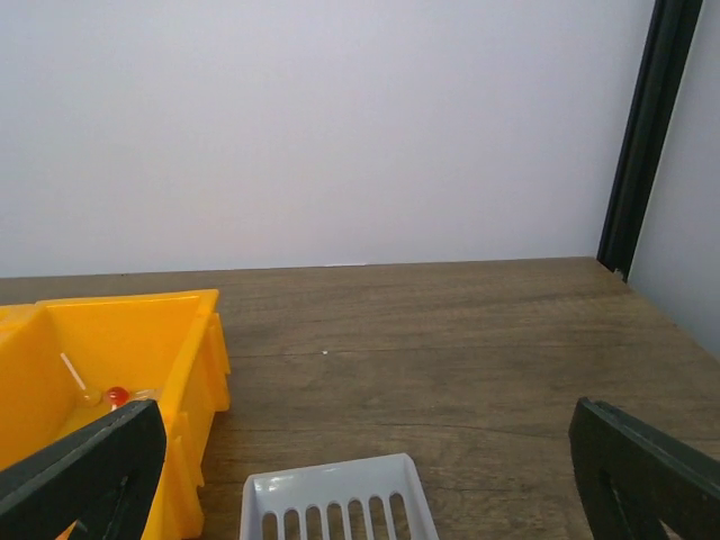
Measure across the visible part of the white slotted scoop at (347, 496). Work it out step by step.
True span ~ 8.8 cm
Opposite edges: (243, 496), (424, 496)
Apparent span = 424 - 243 = 181 px
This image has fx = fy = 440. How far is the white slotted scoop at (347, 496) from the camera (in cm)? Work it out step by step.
Depth = focal length * true span / apparent span = 440 * 8.8 / 181 = 21.4 cm
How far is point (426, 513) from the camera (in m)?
0.205
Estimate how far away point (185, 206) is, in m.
0.514
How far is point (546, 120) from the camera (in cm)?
48.1
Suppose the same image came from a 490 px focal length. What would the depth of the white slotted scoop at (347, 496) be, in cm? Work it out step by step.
Depth = focal length * true span / apparent span = 490 * 8.8 / 181 = 23.8 cm
